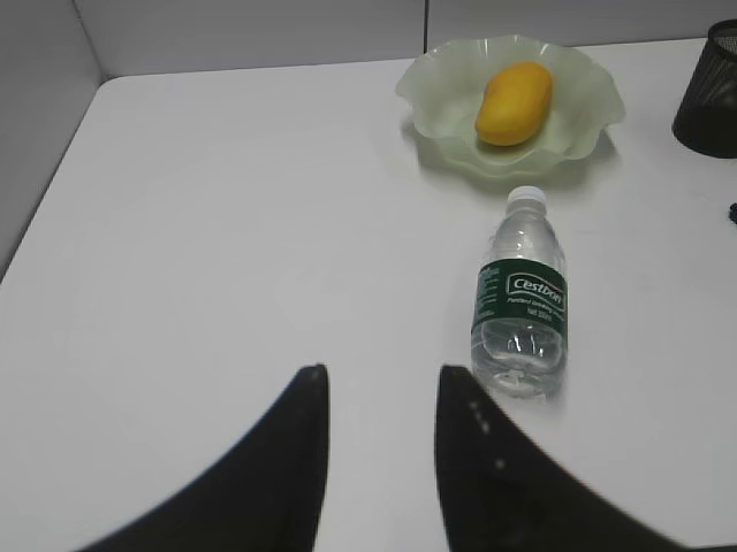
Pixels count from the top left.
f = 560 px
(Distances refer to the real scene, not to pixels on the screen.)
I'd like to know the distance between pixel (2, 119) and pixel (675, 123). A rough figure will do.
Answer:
About 64 cm.
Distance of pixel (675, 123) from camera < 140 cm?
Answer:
Yes.
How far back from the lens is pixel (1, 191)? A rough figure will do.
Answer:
About 49 cm.
